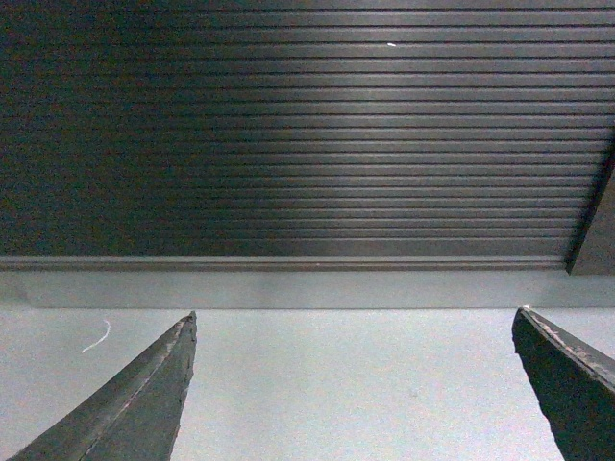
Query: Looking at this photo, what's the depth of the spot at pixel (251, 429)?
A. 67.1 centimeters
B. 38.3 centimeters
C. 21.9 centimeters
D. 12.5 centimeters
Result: A
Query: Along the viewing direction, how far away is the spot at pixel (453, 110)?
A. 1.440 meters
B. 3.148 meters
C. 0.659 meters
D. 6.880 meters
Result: C
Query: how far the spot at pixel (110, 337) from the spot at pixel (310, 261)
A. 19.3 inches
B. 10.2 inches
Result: A
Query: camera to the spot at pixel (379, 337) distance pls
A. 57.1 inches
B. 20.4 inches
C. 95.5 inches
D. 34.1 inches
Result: D
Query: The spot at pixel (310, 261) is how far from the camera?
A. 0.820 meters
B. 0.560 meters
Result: A
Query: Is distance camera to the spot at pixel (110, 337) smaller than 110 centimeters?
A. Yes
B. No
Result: A
